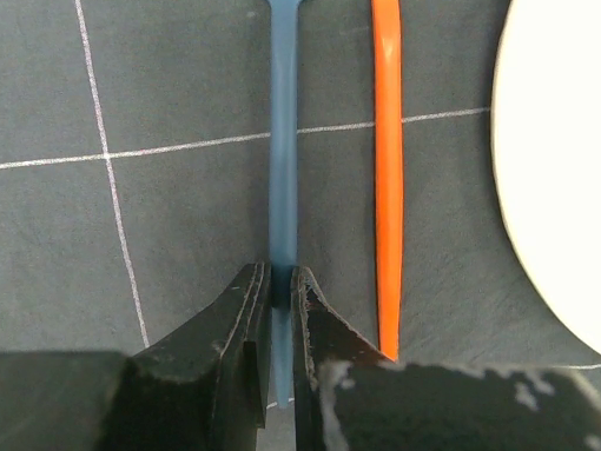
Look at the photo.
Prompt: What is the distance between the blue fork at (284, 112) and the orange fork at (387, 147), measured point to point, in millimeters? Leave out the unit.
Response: 34

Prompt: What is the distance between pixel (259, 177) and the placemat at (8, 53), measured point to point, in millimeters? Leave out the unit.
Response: 80

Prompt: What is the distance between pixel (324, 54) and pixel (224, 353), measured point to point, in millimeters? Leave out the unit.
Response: 96

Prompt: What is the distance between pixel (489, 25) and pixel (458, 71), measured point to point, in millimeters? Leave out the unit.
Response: 16

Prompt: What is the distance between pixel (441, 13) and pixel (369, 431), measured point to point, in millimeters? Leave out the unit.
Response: 135

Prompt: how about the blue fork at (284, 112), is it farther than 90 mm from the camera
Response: yes

